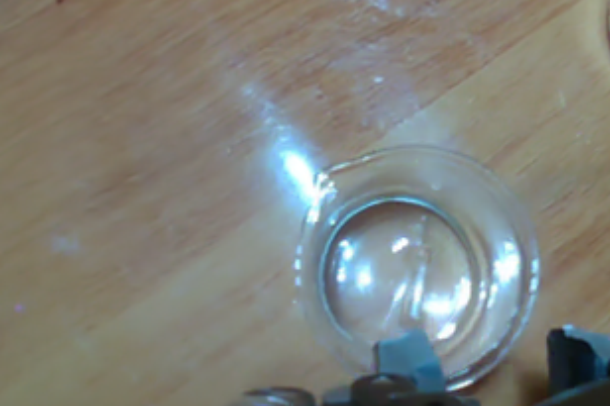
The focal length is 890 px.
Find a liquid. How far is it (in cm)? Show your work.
Pixel: (399, 280)
Edges: (325, 265), (476, 282)
Apparent span = sqrt((476 - 325)**2 + (282 - 265)**2) = 152 px
Actual span ~ 5.8 cm
Depth = focal length * actual span / apparent span = 890 * 5.8 / 152 = 34.0 cm
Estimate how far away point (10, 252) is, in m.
0.356
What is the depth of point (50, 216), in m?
0.358
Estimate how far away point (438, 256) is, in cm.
34.5
